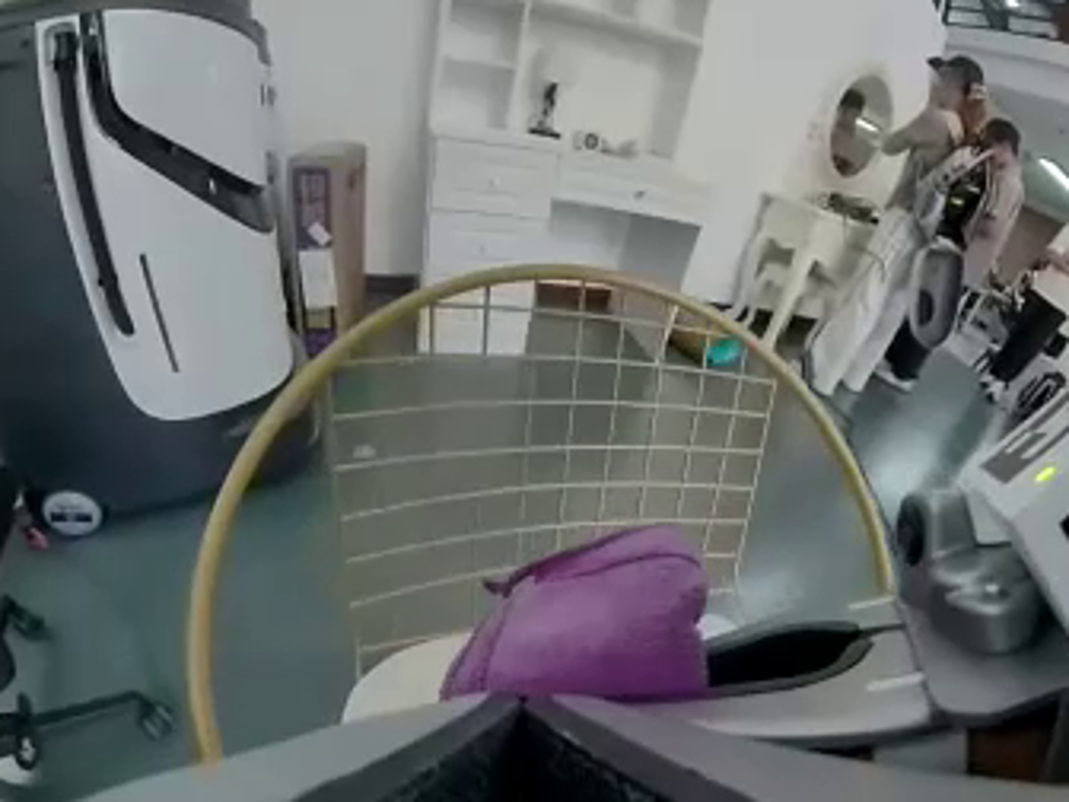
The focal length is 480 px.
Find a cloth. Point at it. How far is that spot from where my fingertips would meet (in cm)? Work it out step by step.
Where the fingertips would meet: at (540, 680), depth ≈ 11.0 cm
Cloth: at (580, 612), depth ≈ 15.1 cm
Ahead = object depth − fingertip depth = 15.1 − 11.0 = 4.1 cm
Right of the fingertips ≈ 1.6 cm
Down from the fingertips ≈ -0.4 cm
Straight-line distance = √(ahead² + right² + down²) = √(4.1² + 1.6² + (-0.4)²) = 4.4 cm
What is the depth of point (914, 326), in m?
1.74
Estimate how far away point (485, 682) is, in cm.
14.7
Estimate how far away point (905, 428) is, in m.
1.89
